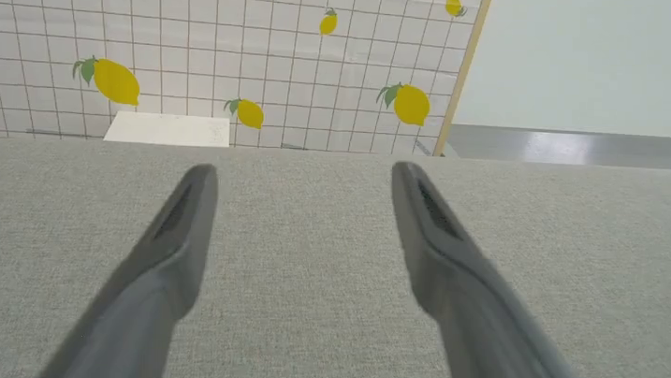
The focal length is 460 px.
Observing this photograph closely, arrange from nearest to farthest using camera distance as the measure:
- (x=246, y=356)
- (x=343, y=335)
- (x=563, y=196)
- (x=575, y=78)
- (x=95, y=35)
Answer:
(x=246, y=356)
(x=343, y=335)
(x=563, y=196)
(x=95, y=35)
(x=575, y=78)

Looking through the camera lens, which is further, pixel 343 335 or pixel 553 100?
pixel 553 100

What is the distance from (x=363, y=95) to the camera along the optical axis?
931 millimetres

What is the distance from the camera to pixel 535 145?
4.310ft

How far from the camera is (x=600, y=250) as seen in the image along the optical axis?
0.36 m

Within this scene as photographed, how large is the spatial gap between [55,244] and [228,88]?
25.24 inches

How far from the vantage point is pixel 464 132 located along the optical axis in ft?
4.16

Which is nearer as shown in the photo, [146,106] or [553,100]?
[146,106]

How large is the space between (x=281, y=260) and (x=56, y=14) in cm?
71.4

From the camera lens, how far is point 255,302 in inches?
10.17

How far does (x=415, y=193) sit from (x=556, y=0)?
1.17 m

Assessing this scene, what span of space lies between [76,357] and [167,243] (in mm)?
27

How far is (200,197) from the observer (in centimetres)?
9.7

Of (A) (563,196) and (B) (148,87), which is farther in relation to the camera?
(B) (148,87)

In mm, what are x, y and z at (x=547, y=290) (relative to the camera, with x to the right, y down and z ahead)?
(133, 63, 309)

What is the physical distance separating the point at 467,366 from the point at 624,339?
0.862ft

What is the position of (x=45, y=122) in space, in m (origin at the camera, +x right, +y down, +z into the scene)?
(-0.572, -0.131, 0.834)

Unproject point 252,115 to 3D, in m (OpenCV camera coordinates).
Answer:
(-0.170, -0.151, 0.908)

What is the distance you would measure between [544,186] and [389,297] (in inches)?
9.23

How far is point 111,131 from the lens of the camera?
0.79 meters

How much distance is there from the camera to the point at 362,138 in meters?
0.99

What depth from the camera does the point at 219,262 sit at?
27.9cm

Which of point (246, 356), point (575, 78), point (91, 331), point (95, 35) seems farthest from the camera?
point (575, 78)
